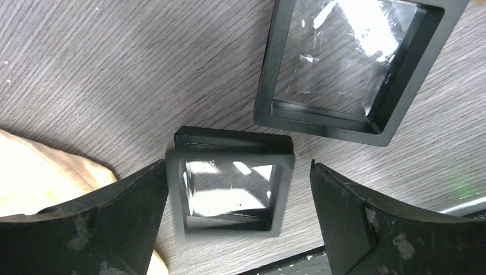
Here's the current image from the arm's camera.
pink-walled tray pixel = not in the image
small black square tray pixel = (232, 189)
